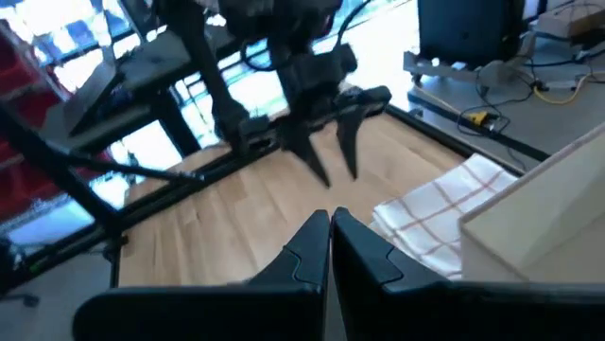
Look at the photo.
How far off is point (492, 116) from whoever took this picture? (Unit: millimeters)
Close to 1853 millimeters.
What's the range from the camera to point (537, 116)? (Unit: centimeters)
Point (537, 116) sits about 176.4 centimeters away.
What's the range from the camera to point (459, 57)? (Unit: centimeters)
It's roughly 210.4 centimeters from the lens.
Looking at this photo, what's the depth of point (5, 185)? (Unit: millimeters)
2062 millimeters from the camera.
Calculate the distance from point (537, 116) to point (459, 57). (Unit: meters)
Just about 0.640 meters.
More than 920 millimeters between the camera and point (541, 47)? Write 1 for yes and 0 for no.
1
